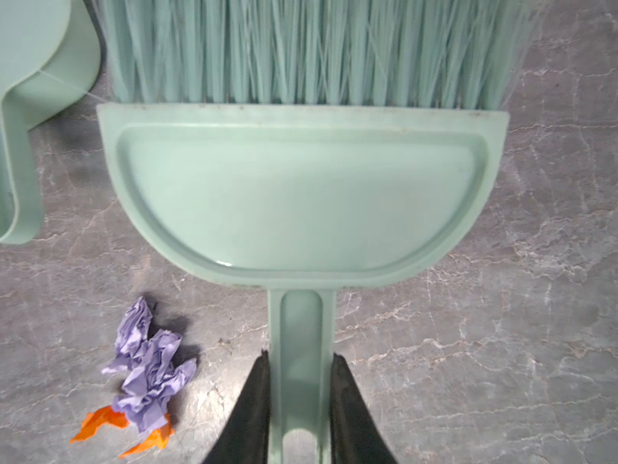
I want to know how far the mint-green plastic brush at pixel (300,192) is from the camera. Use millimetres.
Approximately 82 mm

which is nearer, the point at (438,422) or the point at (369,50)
The point at (369,50)

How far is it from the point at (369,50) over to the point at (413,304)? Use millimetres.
Approximately 140 mm

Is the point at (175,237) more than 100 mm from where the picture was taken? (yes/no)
No

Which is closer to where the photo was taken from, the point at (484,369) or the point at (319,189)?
The point at (319,189)

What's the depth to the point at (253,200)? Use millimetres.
Approximately 82 mm

